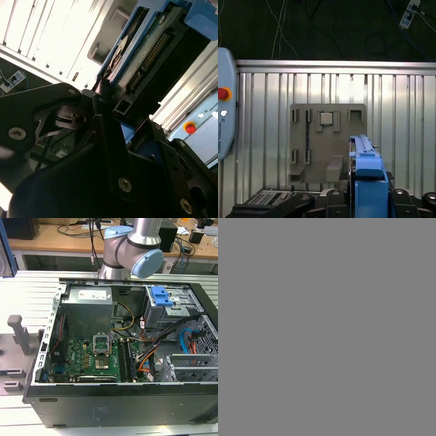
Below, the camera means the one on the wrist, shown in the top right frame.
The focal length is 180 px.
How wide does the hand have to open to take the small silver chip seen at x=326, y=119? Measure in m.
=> I'd say 0.033 m.
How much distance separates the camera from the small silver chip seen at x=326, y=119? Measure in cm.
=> The depth is 48.6 cm.
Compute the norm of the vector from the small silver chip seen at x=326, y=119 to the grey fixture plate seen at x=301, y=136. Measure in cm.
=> They're about 8.5 cm apart.
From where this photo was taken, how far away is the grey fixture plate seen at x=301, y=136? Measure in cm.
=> Roughly 49.3 cm from the viewpoint.
